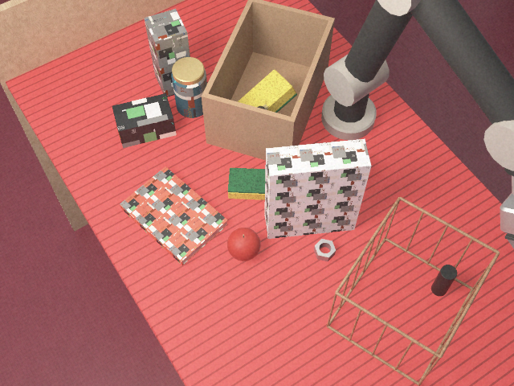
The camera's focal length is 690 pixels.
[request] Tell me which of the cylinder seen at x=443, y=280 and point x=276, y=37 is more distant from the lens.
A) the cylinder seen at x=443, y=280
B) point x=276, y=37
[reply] B
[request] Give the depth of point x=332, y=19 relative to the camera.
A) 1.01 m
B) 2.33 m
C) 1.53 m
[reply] C
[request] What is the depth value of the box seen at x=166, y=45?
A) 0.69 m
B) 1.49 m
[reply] B
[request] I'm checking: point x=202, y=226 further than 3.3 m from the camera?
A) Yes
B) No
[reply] B
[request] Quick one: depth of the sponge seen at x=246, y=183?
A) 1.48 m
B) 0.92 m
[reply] A
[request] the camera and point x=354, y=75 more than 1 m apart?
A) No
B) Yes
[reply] B
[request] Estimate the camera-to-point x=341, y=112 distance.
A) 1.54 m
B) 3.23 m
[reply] A
